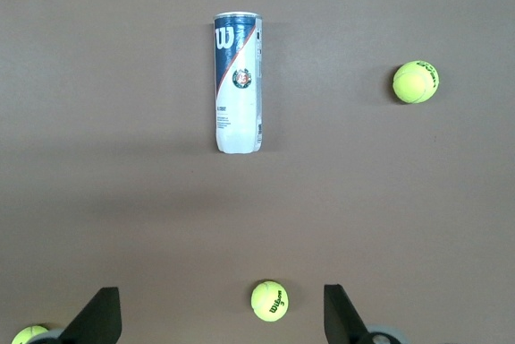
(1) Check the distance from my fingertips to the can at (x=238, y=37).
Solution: approx. 16.6 in
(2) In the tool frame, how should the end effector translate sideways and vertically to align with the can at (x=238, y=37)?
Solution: right: 0.2 in, up: 8.1 in
